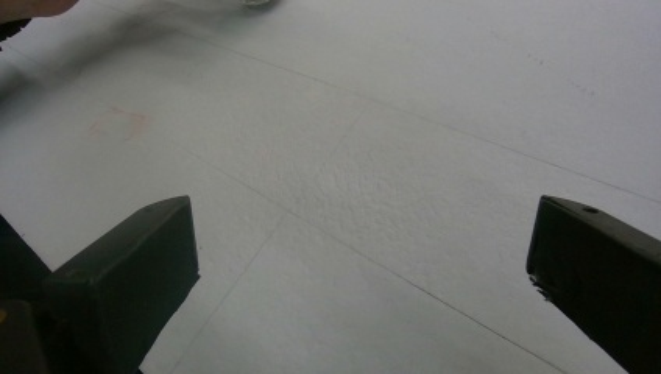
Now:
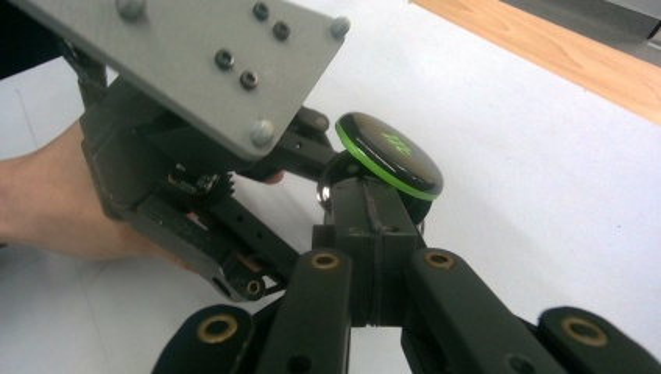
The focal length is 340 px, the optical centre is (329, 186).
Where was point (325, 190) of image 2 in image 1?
out of view
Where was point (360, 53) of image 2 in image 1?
out of view
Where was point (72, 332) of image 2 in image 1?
[74, 100]
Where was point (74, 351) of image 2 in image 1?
[79, 106]
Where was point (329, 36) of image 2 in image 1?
out of view
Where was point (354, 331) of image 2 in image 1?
[258, 27]
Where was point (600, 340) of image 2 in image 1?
on the gripper
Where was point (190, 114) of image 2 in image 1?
out of view
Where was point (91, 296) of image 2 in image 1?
[79, 83]
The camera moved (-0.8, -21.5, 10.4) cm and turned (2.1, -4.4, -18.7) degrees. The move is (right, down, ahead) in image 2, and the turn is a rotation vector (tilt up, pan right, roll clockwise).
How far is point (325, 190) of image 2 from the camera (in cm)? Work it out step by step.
Same point in image 1: out of view, so can't triangulate
Estimated depth ≈ 13.0 cm
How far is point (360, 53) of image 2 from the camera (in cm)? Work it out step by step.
Same point in image 1: out of view, so can't triangulate
Estimated depth ≈ 33.0 cm
